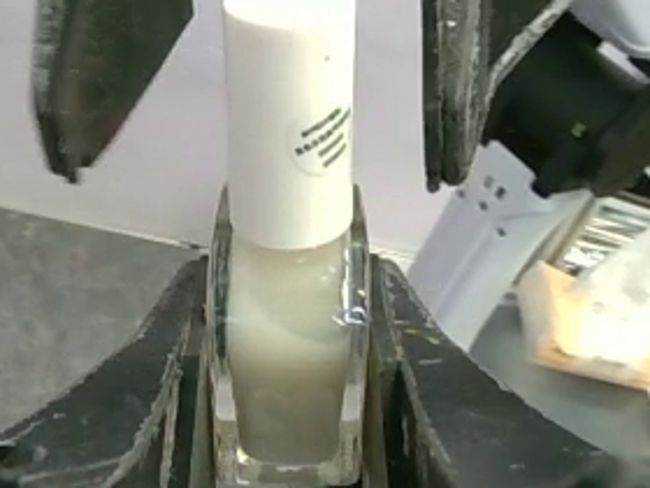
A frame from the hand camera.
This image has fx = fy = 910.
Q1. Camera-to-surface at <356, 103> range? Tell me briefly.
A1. That's 87cm.

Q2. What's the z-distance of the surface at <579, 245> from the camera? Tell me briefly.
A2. The camera is 98cm from the surface at <579, 245>.

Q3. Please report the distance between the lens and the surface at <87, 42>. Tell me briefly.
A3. Around 13cm.

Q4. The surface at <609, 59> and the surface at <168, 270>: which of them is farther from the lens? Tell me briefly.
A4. The surface at <168, 270> is farther.

